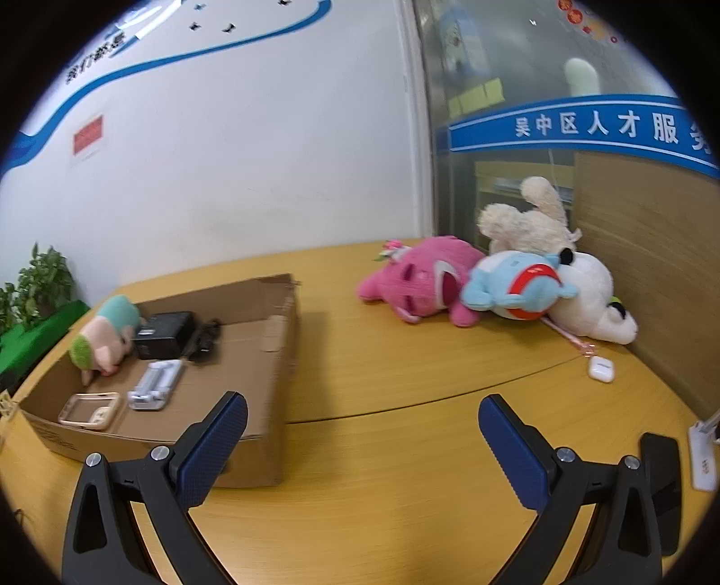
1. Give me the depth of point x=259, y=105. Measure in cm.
71.6 centimetres
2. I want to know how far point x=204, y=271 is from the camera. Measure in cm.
85.0 centimetres
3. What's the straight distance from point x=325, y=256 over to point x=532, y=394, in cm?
71.1 centimetres
